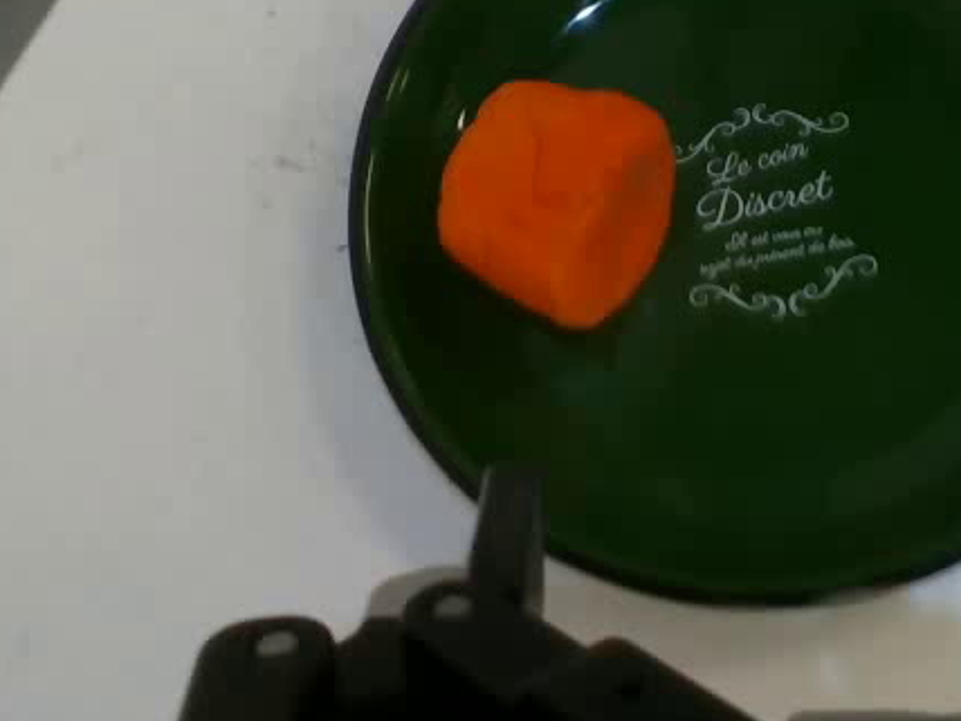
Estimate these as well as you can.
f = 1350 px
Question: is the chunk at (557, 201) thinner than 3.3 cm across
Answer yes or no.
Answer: No.

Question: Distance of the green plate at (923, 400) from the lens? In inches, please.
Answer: 14.3 in.

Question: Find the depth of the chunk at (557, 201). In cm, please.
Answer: 34.3 cm.

